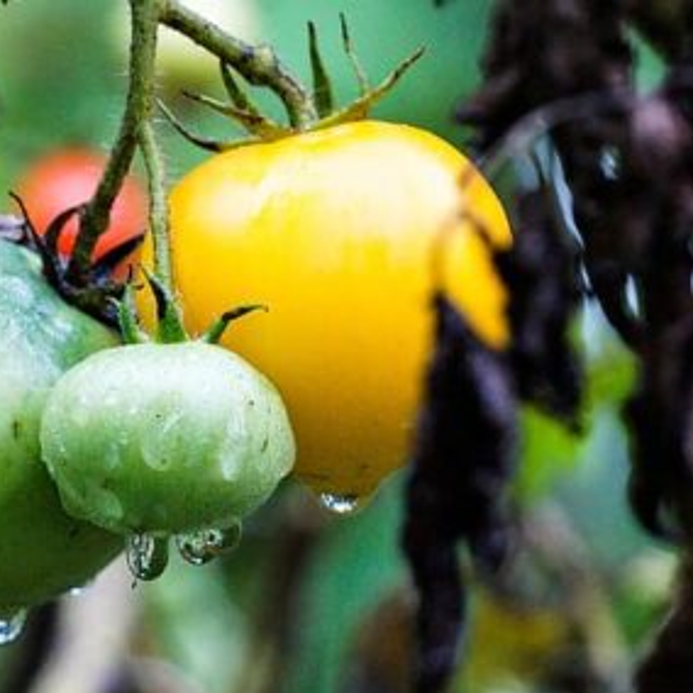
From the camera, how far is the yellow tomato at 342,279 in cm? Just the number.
48.8
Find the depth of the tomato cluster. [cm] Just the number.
46.7
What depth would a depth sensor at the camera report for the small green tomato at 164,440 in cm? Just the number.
46.8
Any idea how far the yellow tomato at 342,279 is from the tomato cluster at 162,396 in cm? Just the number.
3.8
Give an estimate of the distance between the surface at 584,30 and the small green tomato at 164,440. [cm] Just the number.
8.6
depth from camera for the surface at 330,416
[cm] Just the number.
49.6
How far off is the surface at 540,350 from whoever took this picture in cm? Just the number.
41.7
